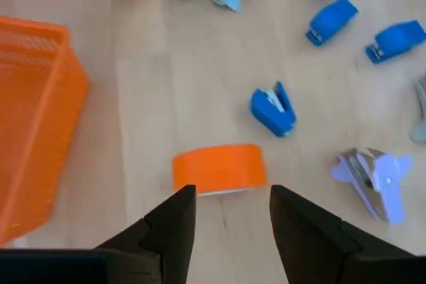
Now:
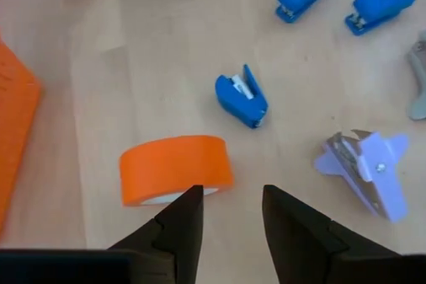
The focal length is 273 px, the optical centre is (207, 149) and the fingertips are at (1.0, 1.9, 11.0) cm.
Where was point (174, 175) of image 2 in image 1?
[222, 177]
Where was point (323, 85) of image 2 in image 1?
[342, 105]
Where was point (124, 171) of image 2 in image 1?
[177, 172]
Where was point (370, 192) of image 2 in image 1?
[376, 200]
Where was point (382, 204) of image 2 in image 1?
[385, 210]
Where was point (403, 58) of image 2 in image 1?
[411, 87]
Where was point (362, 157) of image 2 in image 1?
[375, 172]
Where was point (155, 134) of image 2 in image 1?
[192, 135]
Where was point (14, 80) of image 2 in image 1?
[73, 76]
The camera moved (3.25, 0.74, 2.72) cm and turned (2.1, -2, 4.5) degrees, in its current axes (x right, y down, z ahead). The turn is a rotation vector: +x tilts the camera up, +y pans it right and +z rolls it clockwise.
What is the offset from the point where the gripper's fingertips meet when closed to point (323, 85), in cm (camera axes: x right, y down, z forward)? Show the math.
Match in image 1: (342, 105)
Lens distortion: small
Without the rotation = (342, 105) rotated by (-2.1, 2, -4.5) degrees = (350, 104)
Shift in x = 350 - 323 = 27 px
Pixels from centre = 350 - 207 = 143 px
Depth = (focal length * move right - pixels from centre * move ahead) / shift = (273 * 3.25 - 143 * 2.72) / 27 = (887.25 - 388.96) / 27 = 498.29 / 27 = 18.5 cm
Right of the camera = (x - centre x) * depth / focal length = (323 - 207) * 18.5 / 273 = 7.9 cm
Down from the camera = (y - centre y) * depth / focal length = (85 - 149) * 18.5 / 273 = -4.3 cm
From the fingertips = (right, down, depth) - fingertips = (7.9, -4.3, 18.5) - (1.0, 1.9, 11.0) = (6.9, -6.2, 7.5) cm
If I closed now, would that point be between the fingertips? no
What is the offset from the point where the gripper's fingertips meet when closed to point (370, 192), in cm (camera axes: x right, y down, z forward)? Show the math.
Match in image 1: (376, 200)
Lens distortion: small
Without the rotation = (376, 200) rotated by (-2.1, 2, -4.5) degrees = (395, 197)
Shift in x = 395 - 370 = 25 px
Pixels from centre = 395 - 207 = 188 px
Depth = (focal length * move right - pixels from centre * move ahead) / shift = (273 * 3.25 - 188 * 2.72) / 25 = (887.25 - 511.36) / 25 = 375.89 / 25 = 15.0 cm
Right of the camera = (x - centre x) * depth / focal length = (370 - 207) * 15.0 / 273 = 9.0 cm
Down from the camera = (y - centre y) * depth / focal length = (192 - 149) * 15.0 / 273 = 2.4 cm
From the fingertips = (right, down, depth) - fingertips = (9.0, 2.4, 15.0) - (1.0, 1.9, 11.0) = (8.0, 0.5, 4.0) cm
If I closed now, would that point be between the fingertips? no
